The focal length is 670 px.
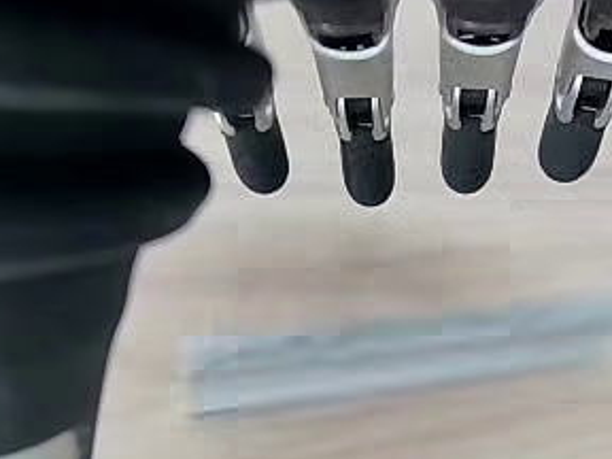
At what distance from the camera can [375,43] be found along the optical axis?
0.450 feet

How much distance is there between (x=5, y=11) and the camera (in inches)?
1.92

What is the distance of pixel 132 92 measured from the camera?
0.06m

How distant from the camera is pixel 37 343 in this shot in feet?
0.20

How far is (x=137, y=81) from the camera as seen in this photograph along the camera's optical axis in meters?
0.06

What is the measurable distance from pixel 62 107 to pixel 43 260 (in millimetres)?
13

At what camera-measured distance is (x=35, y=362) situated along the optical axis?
0.201ft

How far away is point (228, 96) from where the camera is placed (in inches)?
2.62

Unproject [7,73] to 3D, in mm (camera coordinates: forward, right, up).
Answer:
(50, -21, 11)

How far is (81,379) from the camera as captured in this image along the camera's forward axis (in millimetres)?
67

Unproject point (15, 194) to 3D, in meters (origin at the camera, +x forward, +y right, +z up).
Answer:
(0.054, -0.022, 0.002)

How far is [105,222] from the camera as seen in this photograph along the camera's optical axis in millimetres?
60

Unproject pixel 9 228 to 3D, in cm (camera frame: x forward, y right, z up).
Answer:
(5.4, -2.3, 0.0)
